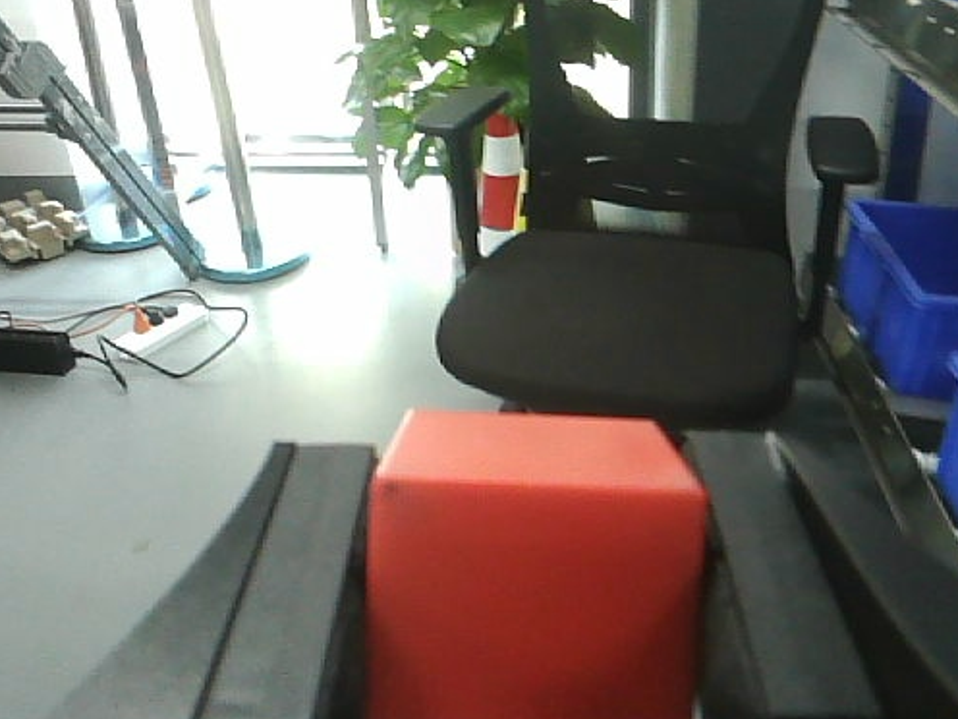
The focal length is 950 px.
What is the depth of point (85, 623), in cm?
140.6
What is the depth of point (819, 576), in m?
0.082
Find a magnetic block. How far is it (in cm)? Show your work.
Location: (534, 563)
Edge pixels: (367, 574), (700, 574)
Apparent span = 700 - 367 = 333 px
Physical span: about 3.1 cm
Distance from the camera = focal length * physical span / apparent span = 950 * 3.1 / 333 = 8.8 cm
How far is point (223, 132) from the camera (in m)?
2.313
